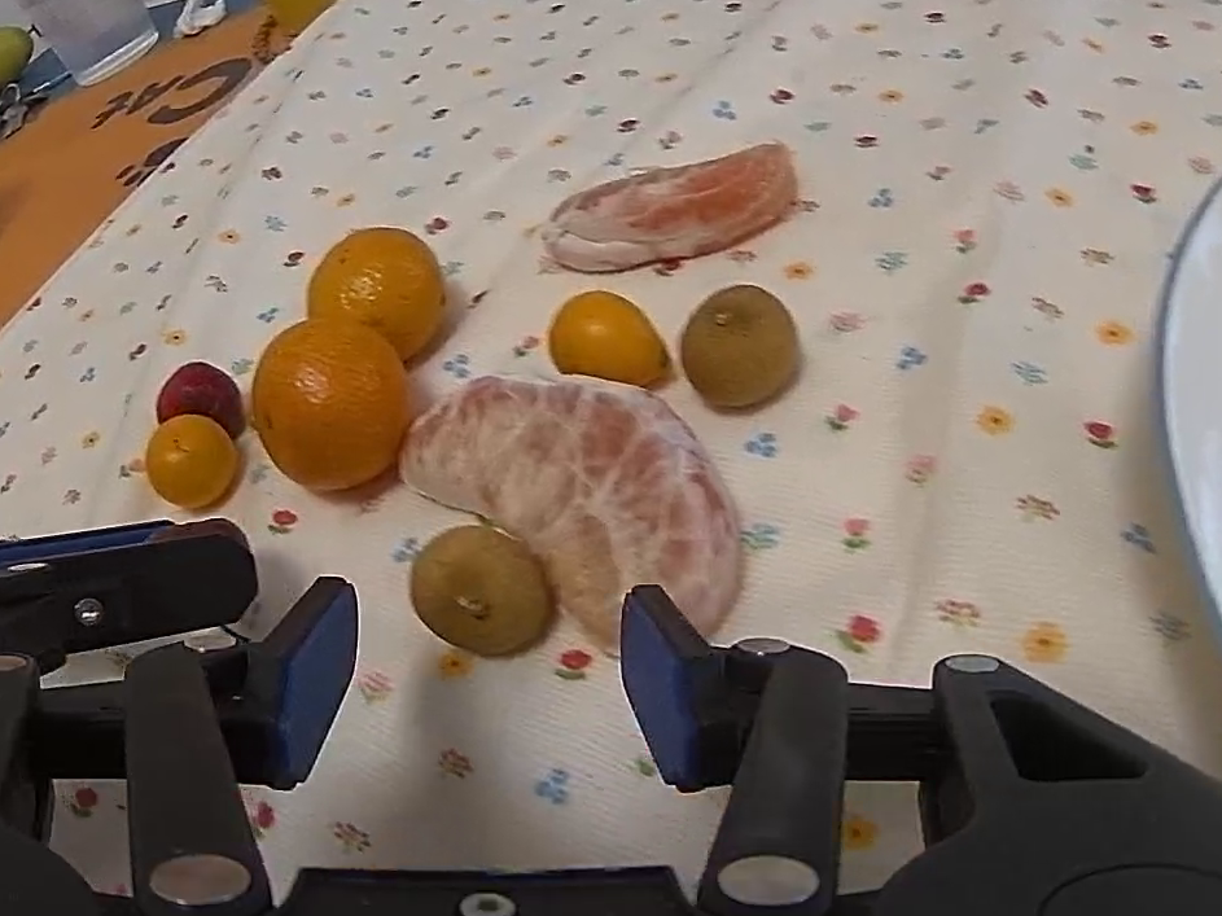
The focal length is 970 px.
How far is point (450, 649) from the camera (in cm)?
19.8
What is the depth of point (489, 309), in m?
0.27
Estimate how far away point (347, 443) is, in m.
0.23
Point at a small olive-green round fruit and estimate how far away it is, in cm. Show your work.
Position in the image: (482, 588)
Endpoints: (421, 549), (547, 633)
Apparent span = sqrt((547 - 421)^2 + (633 - 549)^2) = 151 px
True span: about 3.1 cm
Depth = focal length * true span / apparent span = 970 * 3.1 / 151 = 19.9 cm
